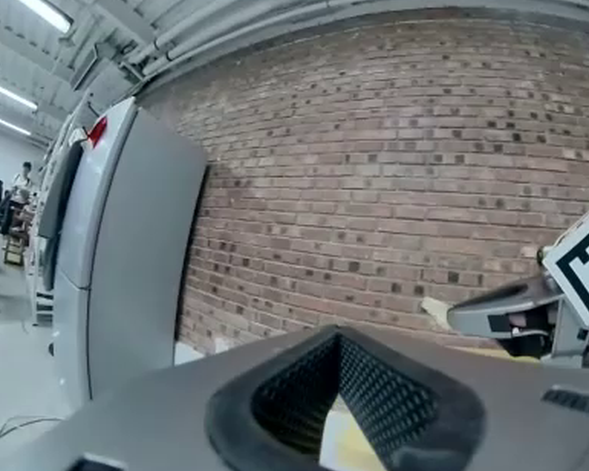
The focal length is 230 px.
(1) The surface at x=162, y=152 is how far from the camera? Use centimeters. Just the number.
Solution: 108.2
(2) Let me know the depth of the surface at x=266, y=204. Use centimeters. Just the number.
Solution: 115.4
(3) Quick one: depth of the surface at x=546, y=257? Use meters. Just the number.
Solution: 0.143
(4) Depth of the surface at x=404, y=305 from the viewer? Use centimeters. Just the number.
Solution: 78.2
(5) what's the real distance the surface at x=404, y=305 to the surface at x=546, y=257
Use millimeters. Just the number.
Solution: 703
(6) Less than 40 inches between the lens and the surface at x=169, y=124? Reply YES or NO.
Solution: NO.
